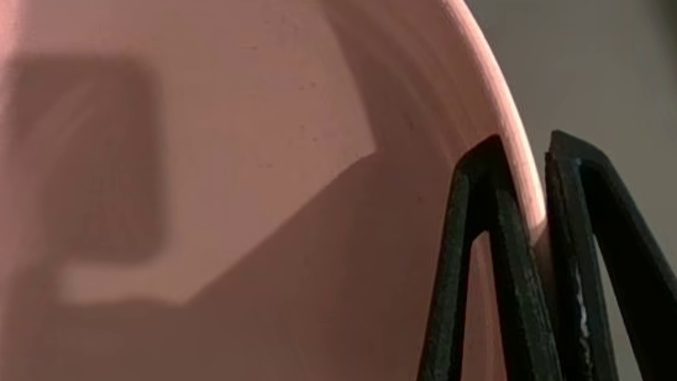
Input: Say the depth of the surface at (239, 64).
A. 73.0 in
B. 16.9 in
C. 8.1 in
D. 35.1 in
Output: C.
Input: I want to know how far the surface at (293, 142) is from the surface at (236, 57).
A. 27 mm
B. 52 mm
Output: A.
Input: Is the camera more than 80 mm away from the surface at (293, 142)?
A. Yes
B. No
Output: A.
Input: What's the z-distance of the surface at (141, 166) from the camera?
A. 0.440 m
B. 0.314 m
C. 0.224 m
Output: C.
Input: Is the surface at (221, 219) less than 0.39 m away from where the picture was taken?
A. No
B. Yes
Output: B.
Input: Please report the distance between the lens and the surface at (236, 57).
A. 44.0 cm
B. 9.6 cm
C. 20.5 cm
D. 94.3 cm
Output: C.
